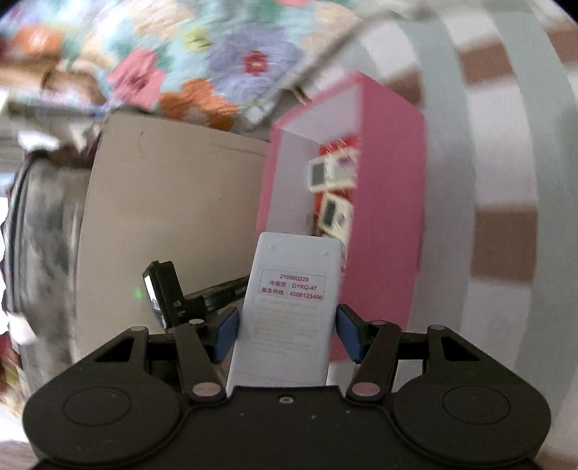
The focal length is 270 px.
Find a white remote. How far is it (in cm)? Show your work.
Position in the image: (288, 317)
Endpoints: (242, 310), (333, 323)
Size in the image = √((333 - 242)² + (323 - 310)²) = 92 px
Actual size ≈ 4.6 cm
Distance from the camera = focal length × actual size / size in the image = 270 × 4.6 / 92 = 13.5 cm
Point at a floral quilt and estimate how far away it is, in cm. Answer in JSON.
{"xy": [209, 62], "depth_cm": 35.0}
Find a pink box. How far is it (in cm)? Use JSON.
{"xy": [384, 247], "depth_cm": 23.6}
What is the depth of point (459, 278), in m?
0.23
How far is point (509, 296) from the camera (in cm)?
17.6
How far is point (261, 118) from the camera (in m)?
0.47
